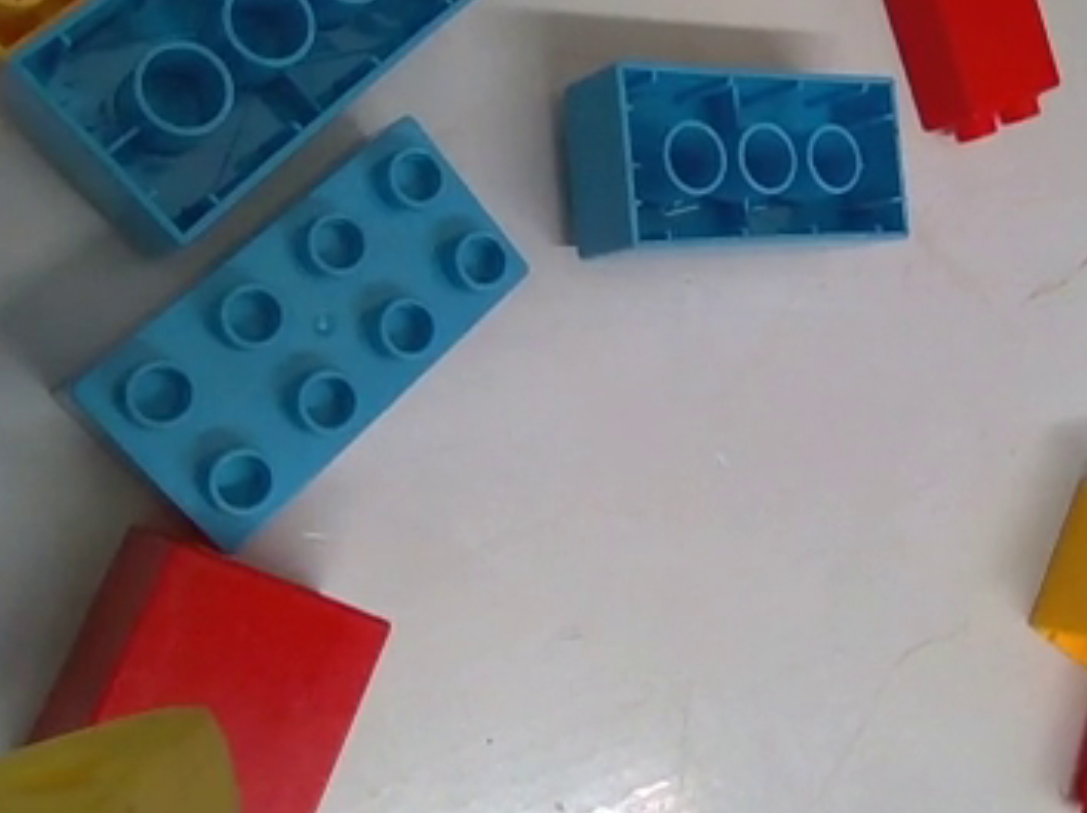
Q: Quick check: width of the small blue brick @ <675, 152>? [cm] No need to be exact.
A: 3
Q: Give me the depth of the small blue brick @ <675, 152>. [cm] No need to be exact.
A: 22
